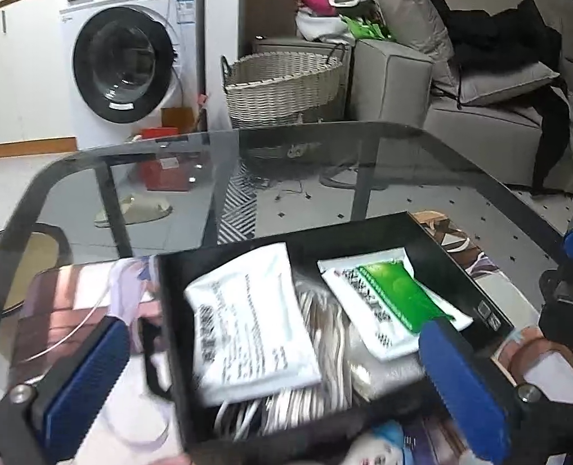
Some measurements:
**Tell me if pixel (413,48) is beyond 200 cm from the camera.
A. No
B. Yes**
A

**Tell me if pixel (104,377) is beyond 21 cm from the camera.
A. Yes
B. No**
B

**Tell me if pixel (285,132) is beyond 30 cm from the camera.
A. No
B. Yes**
B

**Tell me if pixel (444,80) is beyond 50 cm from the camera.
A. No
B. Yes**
B

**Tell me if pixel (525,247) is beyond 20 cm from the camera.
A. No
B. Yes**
B

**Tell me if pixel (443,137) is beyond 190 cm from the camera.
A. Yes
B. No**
B

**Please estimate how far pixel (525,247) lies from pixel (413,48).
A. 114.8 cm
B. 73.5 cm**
A

